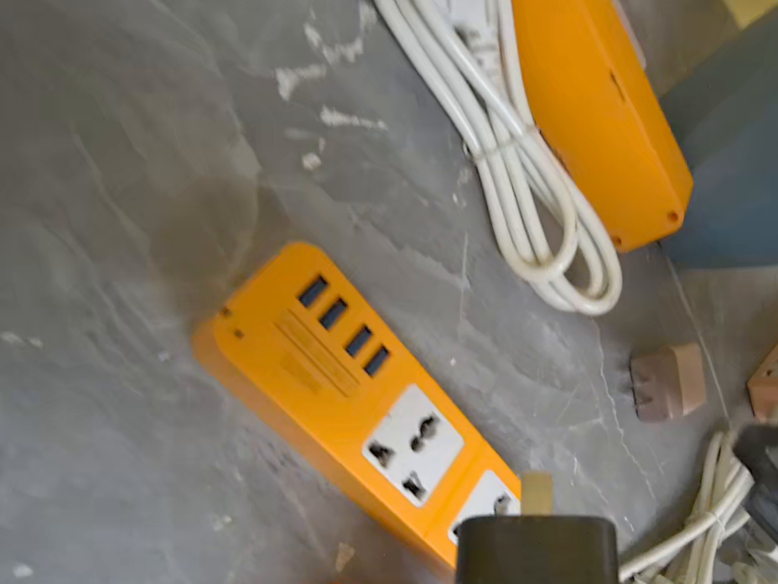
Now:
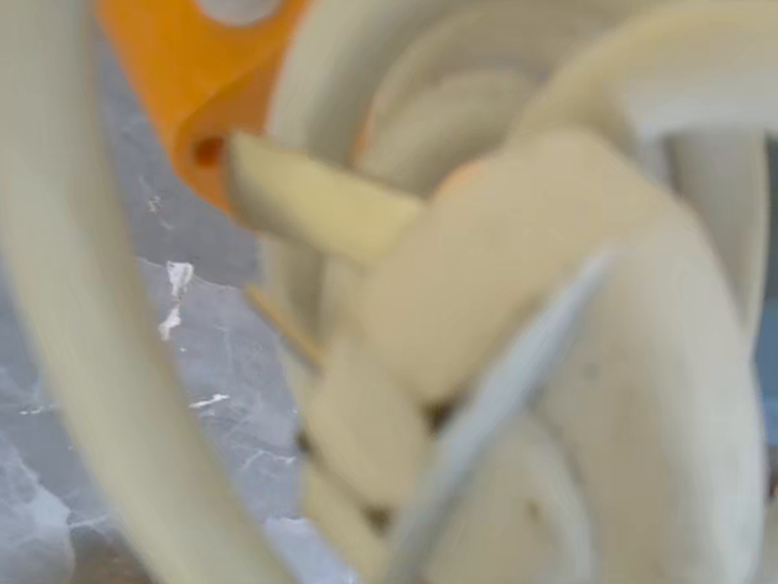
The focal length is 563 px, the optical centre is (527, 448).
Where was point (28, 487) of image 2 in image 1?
[233, 133]
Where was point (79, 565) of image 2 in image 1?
[260, 223]
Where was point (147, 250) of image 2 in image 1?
out of view
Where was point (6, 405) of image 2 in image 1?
[230, 55]
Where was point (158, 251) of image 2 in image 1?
out of view
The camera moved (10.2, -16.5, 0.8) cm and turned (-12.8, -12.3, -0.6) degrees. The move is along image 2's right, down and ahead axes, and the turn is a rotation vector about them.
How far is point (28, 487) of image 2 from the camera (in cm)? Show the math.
In image 1: (233, 133)
Lens distortion: small, but non-square pixels can throw off triangulation
Depth ≈ 18.5 cm
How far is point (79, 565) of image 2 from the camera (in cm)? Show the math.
In image 1: (260, 223)
Lens distortion: small, but non-square pixels can throw off triangulation
Depth ≈ 19.6 cm
